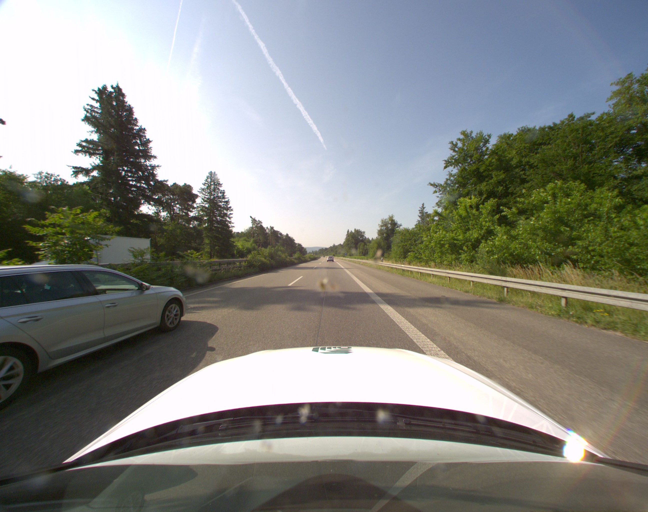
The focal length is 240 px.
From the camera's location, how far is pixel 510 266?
11499 mm

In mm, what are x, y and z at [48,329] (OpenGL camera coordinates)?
(-3325, -873, -2882)

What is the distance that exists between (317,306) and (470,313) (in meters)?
4.14

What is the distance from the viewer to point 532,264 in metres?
10.7

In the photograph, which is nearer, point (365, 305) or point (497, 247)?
point (365, 305)

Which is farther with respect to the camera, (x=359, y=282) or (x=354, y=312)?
(x=359, y=282)

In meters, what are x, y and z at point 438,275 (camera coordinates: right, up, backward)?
(6.15, -1.16, -13.62)

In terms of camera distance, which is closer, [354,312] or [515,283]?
[354,312]

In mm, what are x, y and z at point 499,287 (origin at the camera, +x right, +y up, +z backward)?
(5905, -1112, -8355)

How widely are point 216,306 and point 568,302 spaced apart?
9708 millimetres

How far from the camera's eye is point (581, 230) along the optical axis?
10128 mm

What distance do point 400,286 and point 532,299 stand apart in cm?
530

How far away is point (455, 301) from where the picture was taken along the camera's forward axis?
25.3 ft

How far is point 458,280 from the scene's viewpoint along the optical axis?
1137cm

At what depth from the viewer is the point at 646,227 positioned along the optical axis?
22.2ft

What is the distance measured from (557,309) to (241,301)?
29.3 feet

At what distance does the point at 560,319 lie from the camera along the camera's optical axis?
217 inches

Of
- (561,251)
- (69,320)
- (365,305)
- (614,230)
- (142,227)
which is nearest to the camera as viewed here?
(69,320)

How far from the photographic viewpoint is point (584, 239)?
8.95 m

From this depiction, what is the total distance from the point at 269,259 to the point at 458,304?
26185 mm

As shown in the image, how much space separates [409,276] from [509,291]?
8922mm

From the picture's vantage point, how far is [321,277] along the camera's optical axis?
1683 centimetres

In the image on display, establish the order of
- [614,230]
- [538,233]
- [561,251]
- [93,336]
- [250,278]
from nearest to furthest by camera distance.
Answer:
1. [93,336]
2. [614,230]
3. [561,251]
4. [538,233]
5. [250,278]
